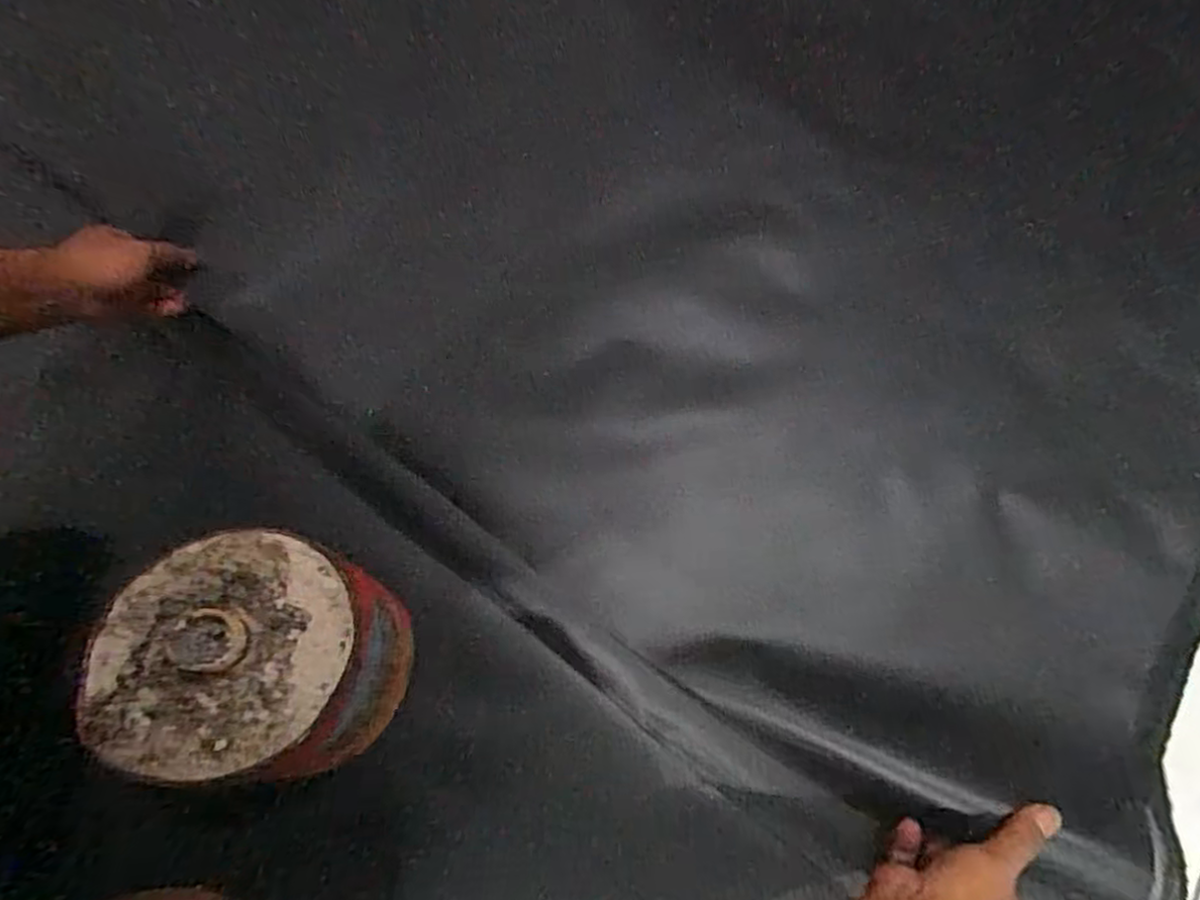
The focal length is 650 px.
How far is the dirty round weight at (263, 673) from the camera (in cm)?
41.8
